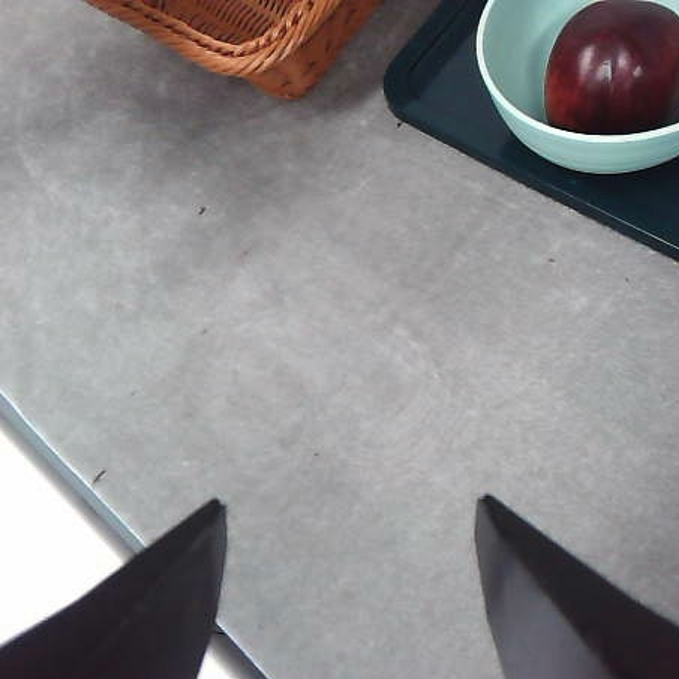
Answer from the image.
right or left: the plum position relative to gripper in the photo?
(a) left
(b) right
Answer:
b
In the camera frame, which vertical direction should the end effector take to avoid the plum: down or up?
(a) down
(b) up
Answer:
a
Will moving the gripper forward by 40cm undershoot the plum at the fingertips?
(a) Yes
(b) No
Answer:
b
